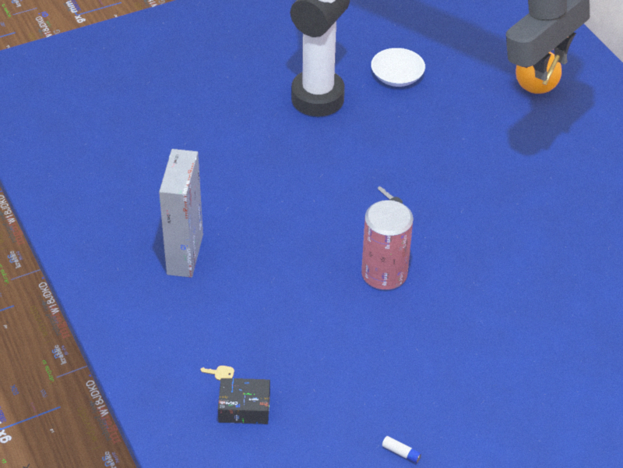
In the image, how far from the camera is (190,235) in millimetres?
1904

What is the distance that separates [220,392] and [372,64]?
704 millimetres

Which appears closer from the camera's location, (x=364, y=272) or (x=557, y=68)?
(x=364, y=272)

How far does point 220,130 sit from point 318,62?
19.0 cm

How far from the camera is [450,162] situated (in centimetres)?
212.9

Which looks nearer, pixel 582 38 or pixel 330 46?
pixel 330 46

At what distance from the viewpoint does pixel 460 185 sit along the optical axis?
6.876 feet

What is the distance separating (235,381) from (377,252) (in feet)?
0.89

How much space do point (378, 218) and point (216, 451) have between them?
0.39m

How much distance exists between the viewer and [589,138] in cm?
217.2

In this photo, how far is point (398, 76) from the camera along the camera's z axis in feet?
7.41

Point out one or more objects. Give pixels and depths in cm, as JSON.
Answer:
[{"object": "bowl", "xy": [398, 66], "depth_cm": 227.7}, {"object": "battery", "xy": [402, 449], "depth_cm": 175.1}]

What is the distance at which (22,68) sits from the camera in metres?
2.27

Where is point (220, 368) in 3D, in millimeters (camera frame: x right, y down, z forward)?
(-122, 181, 1846)

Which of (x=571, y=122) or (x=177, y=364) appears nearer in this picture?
(x=177, y=364)

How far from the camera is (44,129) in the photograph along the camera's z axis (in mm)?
2165

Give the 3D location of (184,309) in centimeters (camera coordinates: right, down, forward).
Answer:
(-17.7, 10.5, 192.0)

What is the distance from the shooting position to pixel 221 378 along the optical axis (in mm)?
1801
